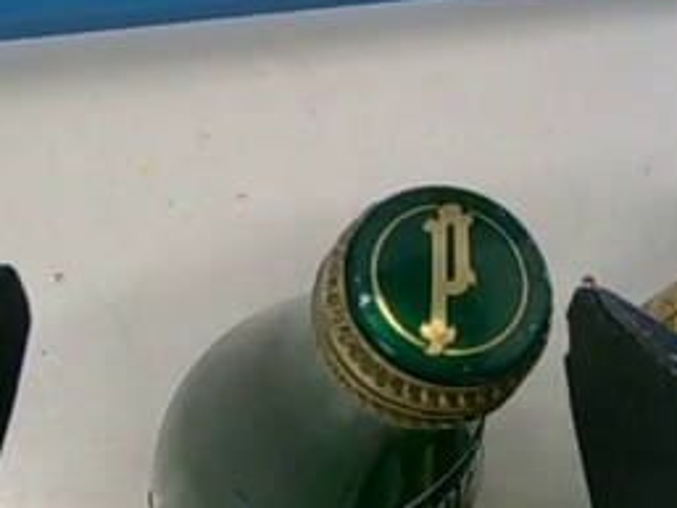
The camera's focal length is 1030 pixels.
The point at (625, 311) nearer to the lens than the point at (612, 75)? Answer: yes
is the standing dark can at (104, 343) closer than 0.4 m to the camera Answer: can't see any standing dark can
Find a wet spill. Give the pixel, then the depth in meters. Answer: not in frame
What's the depth of the point at (496, 393) in this frame (meters)? Answer: 0.120 m
Give the pixel coordinates of the green bottle. Answer: (343, 454)
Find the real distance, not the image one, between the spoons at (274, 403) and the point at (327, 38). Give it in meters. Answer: not in this picture
